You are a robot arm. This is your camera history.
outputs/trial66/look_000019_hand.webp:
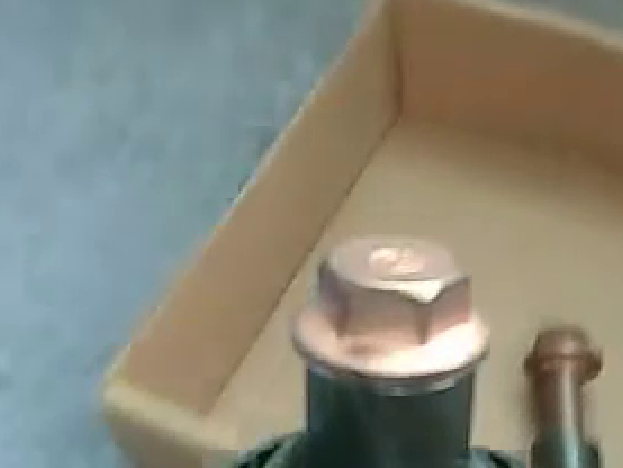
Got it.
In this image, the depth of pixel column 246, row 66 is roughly 36.3 centimeters.
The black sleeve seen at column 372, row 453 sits 10.7 centimeters from the camera.
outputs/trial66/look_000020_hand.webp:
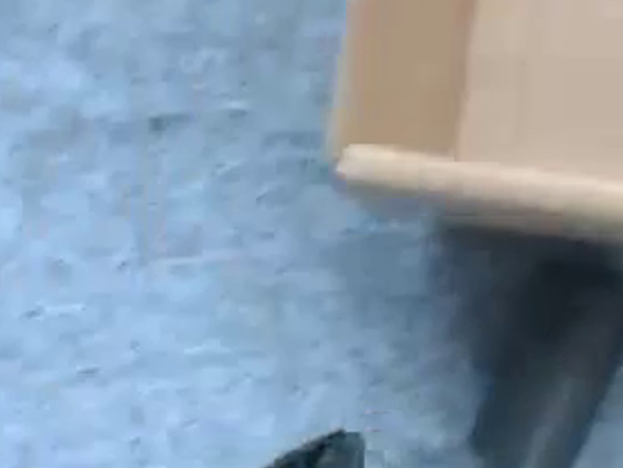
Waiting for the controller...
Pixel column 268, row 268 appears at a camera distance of 19.7 centimeters.
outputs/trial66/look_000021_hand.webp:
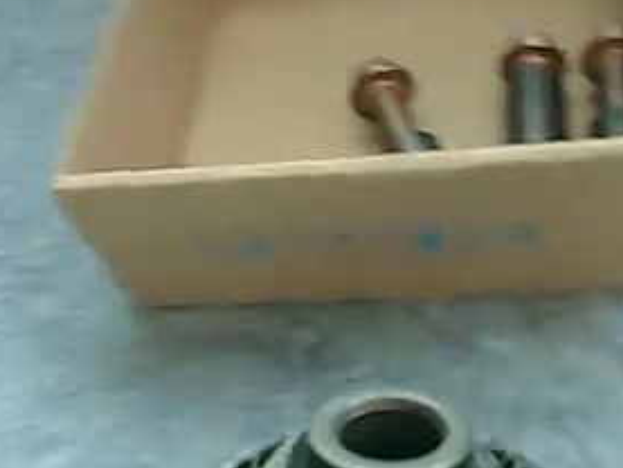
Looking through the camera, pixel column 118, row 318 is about 30.1 centimeters away.
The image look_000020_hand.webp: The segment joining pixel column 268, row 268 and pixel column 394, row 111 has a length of 5.5 centimeters.
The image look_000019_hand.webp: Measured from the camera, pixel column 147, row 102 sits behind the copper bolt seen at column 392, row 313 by 25.1 centimeters.
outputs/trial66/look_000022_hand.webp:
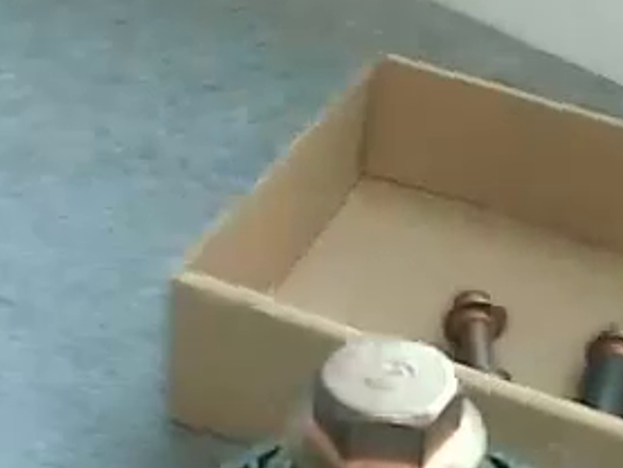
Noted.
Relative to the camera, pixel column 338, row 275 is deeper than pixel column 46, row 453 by 6.7 centimeters.
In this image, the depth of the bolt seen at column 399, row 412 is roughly 10.4 centimeters.
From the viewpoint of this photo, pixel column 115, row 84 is 47.7 centimeters away.
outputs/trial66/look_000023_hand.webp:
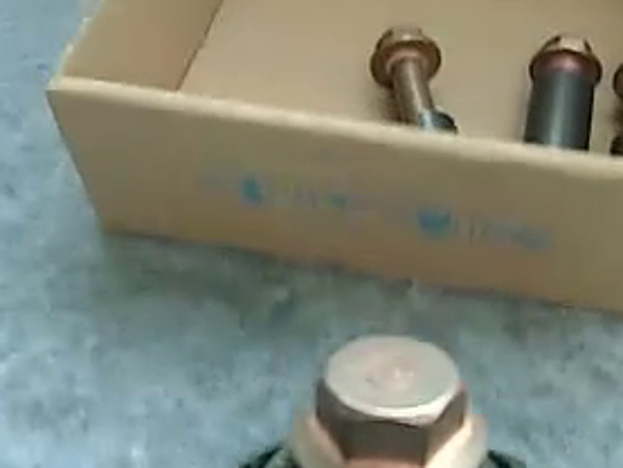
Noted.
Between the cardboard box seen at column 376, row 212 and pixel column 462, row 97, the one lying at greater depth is pixel column 462, row 97.
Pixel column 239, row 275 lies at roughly 27.1 centimeters from the camera.
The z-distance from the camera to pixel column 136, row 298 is 27.0 centimeters.
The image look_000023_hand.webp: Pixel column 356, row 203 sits 24.2 centimeters from the camera.
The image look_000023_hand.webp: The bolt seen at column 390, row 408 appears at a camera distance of 10.3 centimeters.
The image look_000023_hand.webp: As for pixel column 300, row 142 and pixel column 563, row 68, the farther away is pixel column 563, row 68.
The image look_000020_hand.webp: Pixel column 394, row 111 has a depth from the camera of 15.3 centimeters.
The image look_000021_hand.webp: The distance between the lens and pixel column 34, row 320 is 30.9 centimeters.
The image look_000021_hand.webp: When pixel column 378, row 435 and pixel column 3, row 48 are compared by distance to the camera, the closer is pixel column 378, row 435.
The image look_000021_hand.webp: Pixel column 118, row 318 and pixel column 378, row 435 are 19.2 centimeters apart.
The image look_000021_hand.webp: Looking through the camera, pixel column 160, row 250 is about 27.2 centimeters away.
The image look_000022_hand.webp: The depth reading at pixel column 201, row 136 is 44.5 centimeters.
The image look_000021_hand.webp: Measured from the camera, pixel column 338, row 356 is 27.1 centimeters away.
